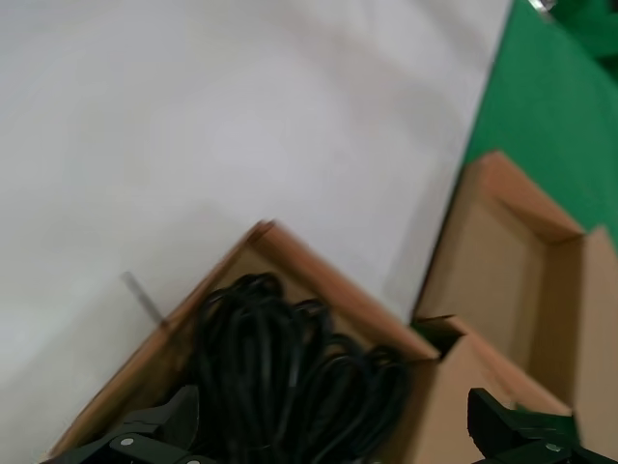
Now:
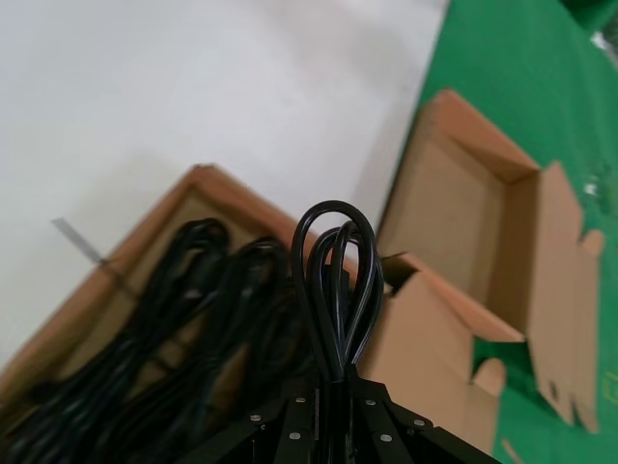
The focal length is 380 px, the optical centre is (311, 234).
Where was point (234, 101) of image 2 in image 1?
[290, 155]
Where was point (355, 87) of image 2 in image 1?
[404, 144]
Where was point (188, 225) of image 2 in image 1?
[245, 279]
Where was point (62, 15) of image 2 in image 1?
[143, 74]
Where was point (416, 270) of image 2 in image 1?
[462, 333]
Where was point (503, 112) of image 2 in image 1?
[545, 172]
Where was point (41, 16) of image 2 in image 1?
[126, 75]
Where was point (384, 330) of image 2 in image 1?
[431, 397]
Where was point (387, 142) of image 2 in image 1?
[433, 199]
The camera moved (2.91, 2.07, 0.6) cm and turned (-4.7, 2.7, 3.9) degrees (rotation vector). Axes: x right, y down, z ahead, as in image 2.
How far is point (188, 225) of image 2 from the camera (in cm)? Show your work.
In image 1: (245, 279)
Lens distortion: small
Without the rotation = (245, 279) rotated by (4.7, -2.7, -3.9) degrees = (229, 253)
Shift in x = 229 - 188 = 41 px
Pixels from centre = 229 - 311 = -82 px
Depth = (focal length * move right - pixels from centre * move ahead) / shift = (380 * 2.91 - (-82) * 0.6) / 41 = (1105.8 - (-49.2)) / 41 = 1155 / 41 = 28.2 cm
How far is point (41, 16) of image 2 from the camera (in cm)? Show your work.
In image 1: (126, 75)
Lens distortion: small
Without the rotation = (126, 75) rotated by (4.7, -2.7, -3.9) degrees = (83, 47)
Shift in x = 83 - 41 = 42 px
Pixels from centre = 83 - 311 = -228 px
Depth = (focal length * move right - pixels from centre * move ahead) / shift = (380 * 2.91 - (-228) * 0.6) / 42 = (1105.8 - (-136.8)) / 42 = 1242.6 / 42 = 29.6 cm
